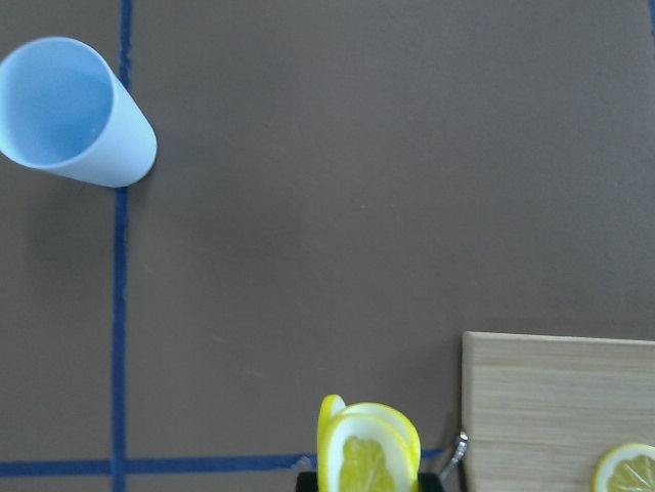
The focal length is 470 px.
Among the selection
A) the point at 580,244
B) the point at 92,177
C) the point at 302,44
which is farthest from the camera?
the point at 302,44

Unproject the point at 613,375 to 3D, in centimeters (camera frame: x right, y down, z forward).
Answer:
(17.7, 8.1, 29.3)

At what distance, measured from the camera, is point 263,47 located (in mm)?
352

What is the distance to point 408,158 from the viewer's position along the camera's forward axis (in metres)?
0.336

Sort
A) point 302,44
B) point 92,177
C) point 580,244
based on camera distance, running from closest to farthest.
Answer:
point 92,177
point 580,244
point 302,44

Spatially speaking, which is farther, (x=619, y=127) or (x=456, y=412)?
(x=619, y=127)

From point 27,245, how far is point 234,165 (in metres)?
0.161

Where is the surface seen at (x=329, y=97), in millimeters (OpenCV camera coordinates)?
(0, -107, 345)

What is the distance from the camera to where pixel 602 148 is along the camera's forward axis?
1.086ft

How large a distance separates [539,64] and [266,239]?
0.233 metres

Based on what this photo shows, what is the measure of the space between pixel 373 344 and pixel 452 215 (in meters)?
0.105

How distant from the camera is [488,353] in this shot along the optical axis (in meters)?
0.298

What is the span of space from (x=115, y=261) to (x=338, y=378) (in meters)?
0.177

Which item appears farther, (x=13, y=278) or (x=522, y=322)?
(x=13, y=278)

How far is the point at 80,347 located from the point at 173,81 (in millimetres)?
203

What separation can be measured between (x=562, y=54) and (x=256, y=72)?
0.730 feet

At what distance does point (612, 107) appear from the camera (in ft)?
1.097

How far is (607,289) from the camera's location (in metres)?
0.318

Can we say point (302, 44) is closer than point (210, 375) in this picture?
No

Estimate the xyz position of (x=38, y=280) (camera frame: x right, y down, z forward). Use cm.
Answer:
(-20.7, 2.6, 33.7)

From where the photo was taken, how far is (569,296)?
31.9cm

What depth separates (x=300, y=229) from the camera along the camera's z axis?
13.13 inches

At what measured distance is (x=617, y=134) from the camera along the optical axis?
332 millimetres
